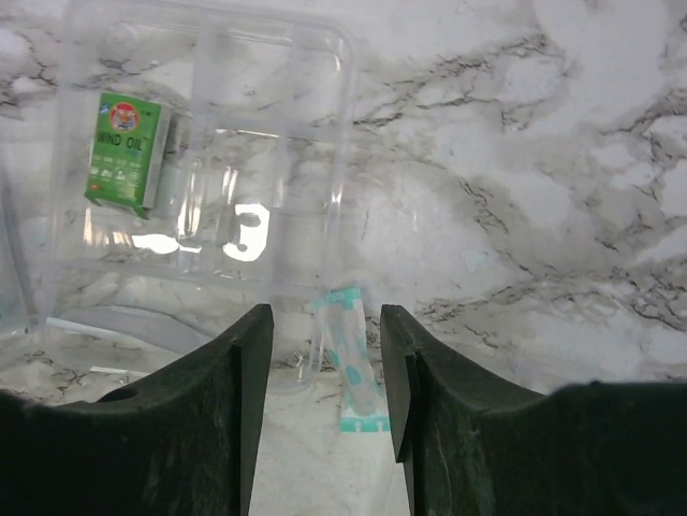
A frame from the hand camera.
Less than 24 in from the camera: is that where the surface at <25, 244> is? Write 1 for yes and 0 for no.
1
Out of the surface at <139, 61> and the surface at <467, 395>, which one is the farther away? Tell me briefly.
The surface at <139, 61> is further.
What is the depth value of the surface at <307, 25>, in inches? No need to be exact. Tell me briefly.
About 10 in.
How far back from the lens is the surface at <100, 277>, in inches? No need to be exact. Tell me briefly.
It's roughly 10 in from the lens.
From the viewpoint of this shot, is the surface at <333, 242> under 18 in away? Write 1 for yes and 0 for no.
1
